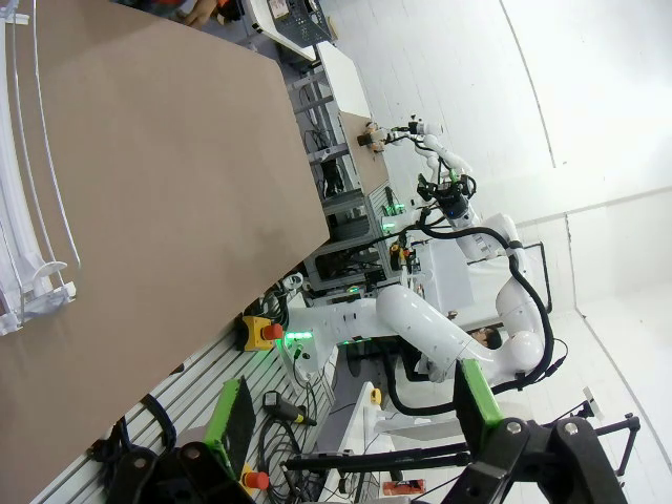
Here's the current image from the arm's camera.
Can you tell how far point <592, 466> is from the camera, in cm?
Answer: 8.6
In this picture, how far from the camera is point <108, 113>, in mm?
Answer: 437
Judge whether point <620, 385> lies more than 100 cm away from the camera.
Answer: Yes.
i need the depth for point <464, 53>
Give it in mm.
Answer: 3666
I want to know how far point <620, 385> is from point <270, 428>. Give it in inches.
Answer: 125.3
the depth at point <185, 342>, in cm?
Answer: 52.3
